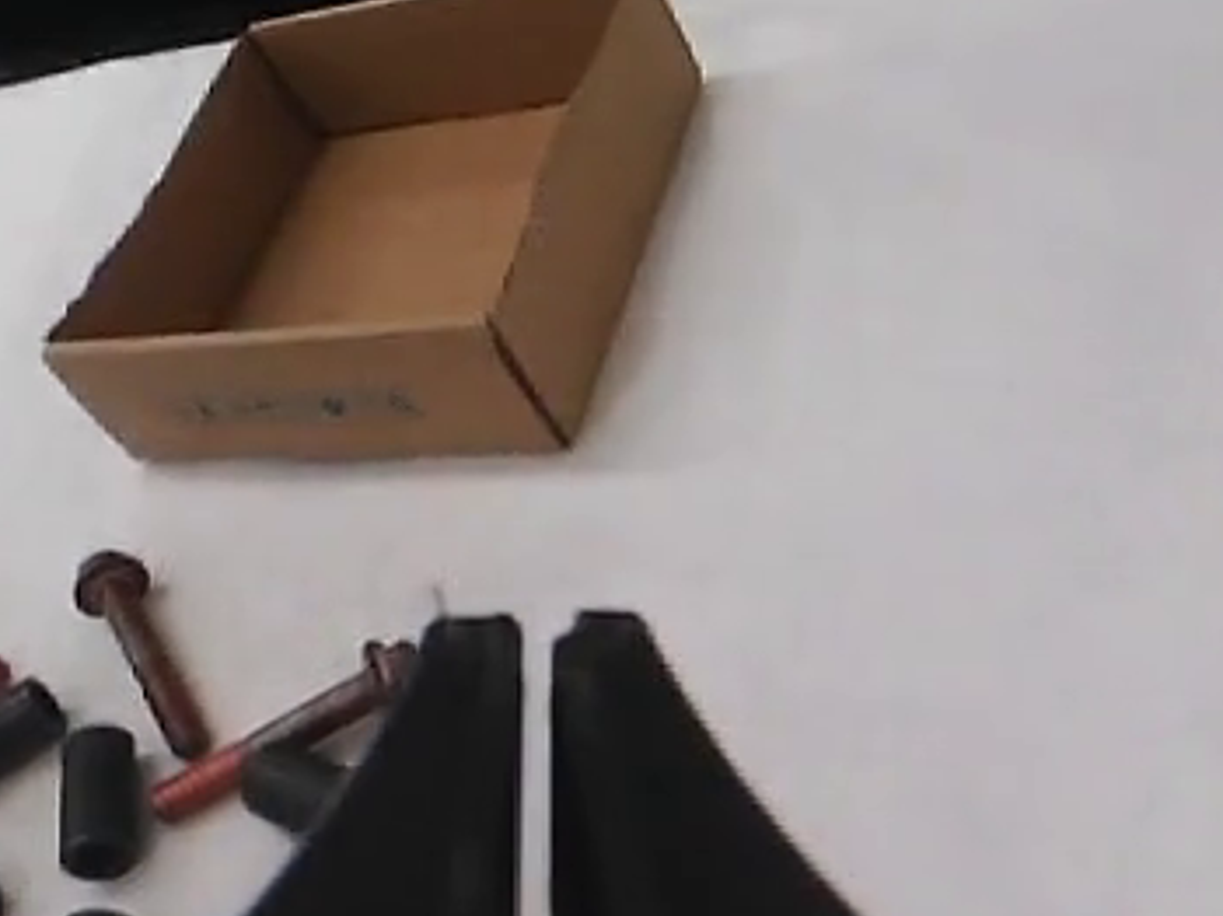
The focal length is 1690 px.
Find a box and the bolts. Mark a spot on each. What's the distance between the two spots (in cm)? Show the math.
Box: at (375, 232), depth ≈ 54.0 cm
Bolts: at (138, 641), depth ≈ 43.8 cm
Offset across the image ≈ 11.8 cm
Depth offset = 54.0 - 43.8 = 10.2 cm
Total distance = √(offset across the image² + depth offset²) = √(11.8² + 10.2²) = 15.6 cm
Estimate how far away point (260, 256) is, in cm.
55.9
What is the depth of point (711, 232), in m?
0.470
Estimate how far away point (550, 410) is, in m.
0.427
